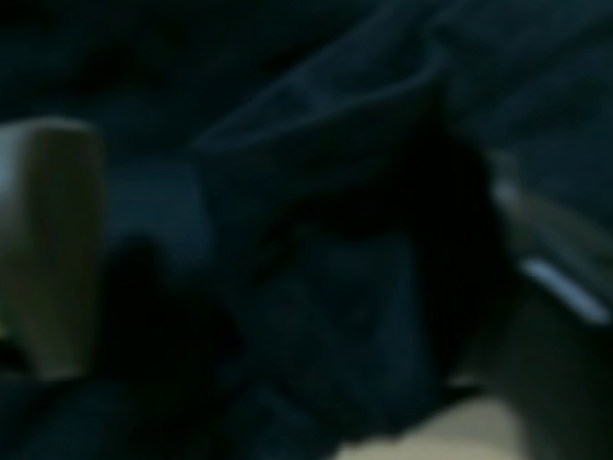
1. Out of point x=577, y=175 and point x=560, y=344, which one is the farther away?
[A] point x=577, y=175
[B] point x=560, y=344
[A]
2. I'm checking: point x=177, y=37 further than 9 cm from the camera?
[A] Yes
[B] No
[A]
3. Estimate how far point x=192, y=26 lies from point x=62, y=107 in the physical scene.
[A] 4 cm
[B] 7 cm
[A]
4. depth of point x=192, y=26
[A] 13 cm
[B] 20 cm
[A]
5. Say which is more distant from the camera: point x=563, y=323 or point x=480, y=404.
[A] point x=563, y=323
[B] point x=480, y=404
[B]
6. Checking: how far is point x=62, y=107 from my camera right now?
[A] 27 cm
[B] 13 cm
[B]
